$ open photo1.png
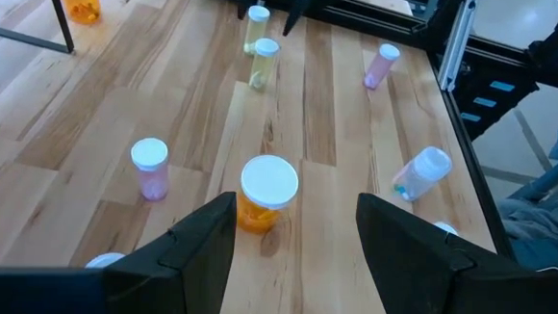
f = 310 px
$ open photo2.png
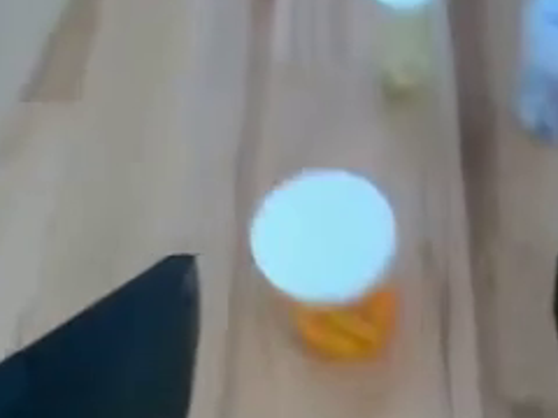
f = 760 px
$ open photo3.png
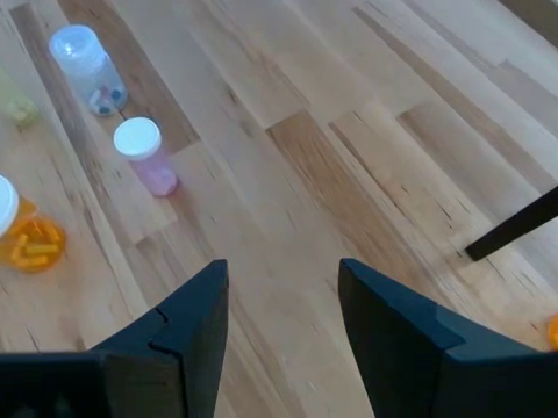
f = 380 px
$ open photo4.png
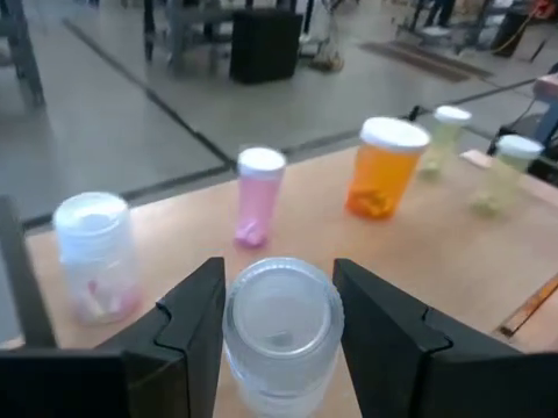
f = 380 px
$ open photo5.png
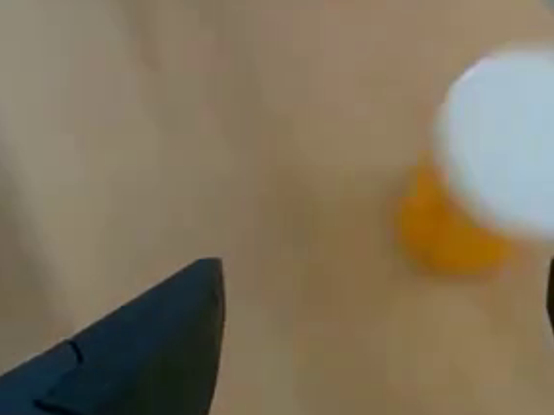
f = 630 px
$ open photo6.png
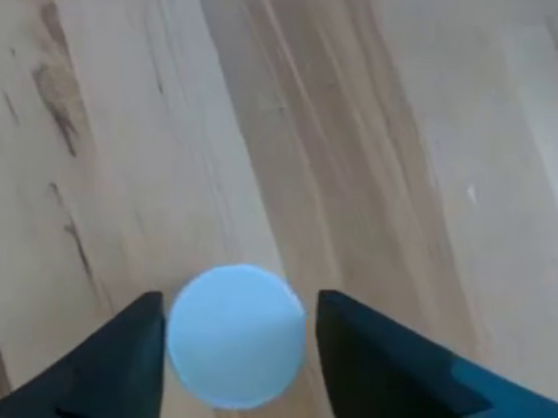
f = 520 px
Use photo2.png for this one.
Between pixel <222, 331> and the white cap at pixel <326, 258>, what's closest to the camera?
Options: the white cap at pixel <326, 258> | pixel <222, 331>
the white cap at pixel <326, 258>
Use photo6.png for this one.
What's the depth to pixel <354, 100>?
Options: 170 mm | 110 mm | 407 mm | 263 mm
170 mm
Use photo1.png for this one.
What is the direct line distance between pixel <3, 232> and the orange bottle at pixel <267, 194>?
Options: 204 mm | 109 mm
204 mm
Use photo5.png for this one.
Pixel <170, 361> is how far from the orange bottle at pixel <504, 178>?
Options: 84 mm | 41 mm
84 mm
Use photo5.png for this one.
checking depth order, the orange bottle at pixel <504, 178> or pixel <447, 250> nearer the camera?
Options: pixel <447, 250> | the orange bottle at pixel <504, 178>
the orange bottle at pixel <504, 178>
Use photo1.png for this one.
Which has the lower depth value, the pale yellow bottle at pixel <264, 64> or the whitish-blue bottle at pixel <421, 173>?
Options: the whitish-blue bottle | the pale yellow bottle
the whitish-blue bottle
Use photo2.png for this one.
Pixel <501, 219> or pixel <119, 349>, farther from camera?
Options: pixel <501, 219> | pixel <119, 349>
pixel <501, 219>
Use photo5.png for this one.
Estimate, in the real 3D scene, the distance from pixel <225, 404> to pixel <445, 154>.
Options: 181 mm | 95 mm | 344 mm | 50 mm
95 mm
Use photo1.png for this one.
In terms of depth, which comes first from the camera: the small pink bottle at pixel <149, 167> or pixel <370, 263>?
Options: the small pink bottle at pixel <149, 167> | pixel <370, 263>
pixel <370, 263>
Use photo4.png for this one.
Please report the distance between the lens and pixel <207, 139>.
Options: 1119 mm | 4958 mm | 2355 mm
2355 mm
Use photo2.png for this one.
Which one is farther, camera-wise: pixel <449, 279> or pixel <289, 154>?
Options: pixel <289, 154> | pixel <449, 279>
pixel <289, 154>
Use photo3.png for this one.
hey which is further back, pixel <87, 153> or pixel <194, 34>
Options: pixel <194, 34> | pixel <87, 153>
pixel <194, 34>
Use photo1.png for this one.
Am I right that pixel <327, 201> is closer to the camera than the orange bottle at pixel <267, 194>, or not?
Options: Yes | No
No
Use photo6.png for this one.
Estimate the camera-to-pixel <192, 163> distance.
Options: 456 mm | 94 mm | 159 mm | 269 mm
159 mm
